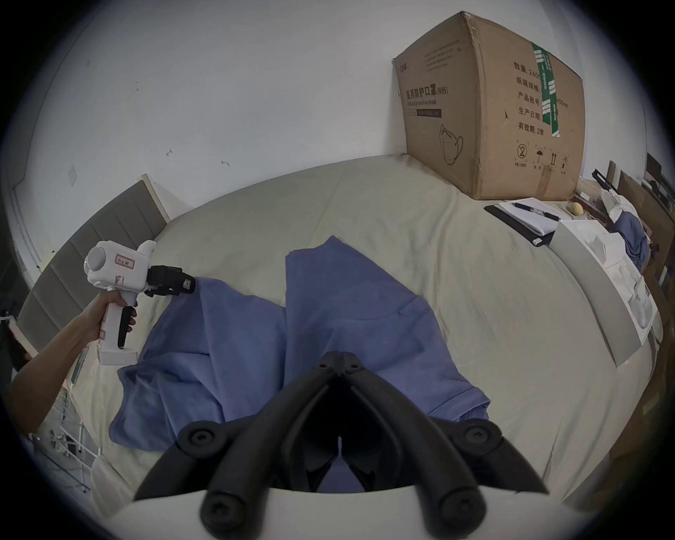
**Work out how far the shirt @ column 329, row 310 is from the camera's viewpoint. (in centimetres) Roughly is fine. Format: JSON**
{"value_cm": 24}

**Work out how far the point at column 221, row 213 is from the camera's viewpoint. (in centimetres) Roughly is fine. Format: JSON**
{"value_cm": 68}

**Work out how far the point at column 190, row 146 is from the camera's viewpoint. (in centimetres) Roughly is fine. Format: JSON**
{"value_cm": 75}

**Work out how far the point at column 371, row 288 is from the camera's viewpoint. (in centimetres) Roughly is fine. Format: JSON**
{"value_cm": 25}

